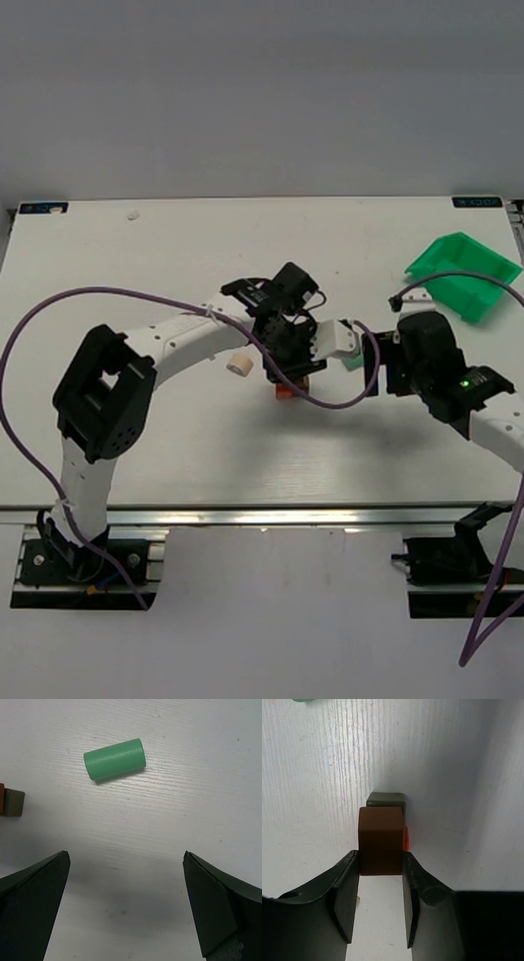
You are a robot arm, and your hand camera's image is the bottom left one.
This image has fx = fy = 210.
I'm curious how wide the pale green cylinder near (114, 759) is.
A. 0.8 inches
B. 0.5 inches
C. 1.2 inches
C. 1.2 inches
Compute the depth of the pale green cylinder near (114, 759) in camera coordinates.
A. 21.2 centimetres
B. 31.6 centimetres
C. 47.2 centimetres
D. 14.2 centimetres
A. 21.2 centimetres
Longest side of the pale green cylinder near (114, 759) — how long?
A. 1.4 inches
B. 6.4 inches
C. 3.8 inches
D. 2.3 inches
D. 2.3 inches
